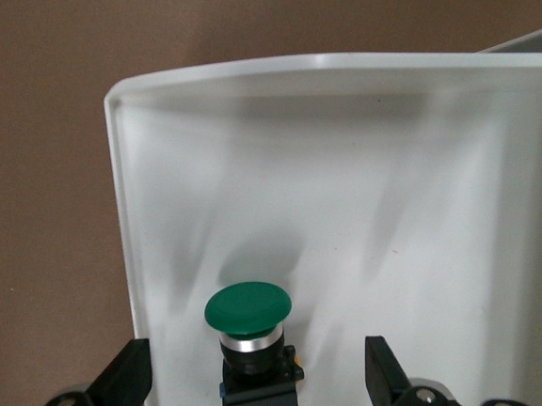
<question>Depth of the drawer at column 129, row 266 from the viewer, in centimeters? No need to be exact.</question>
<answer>16 cm</answer>
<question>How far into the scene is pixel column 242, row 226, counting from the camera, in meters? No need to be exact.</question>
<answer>0.18 m</answer>
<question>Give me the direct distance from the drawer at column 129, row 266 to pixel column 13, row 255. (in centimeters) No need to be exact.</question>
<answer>13 cm</answer>
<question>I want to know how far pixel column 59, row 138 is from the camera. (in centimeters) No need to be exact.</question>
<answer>23 cm</answer>
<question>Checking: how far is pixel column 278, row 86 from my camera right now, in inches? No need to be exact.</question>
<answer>6 in</answer>
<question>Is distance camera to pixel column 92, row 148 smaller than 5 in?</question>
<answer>no</answer>
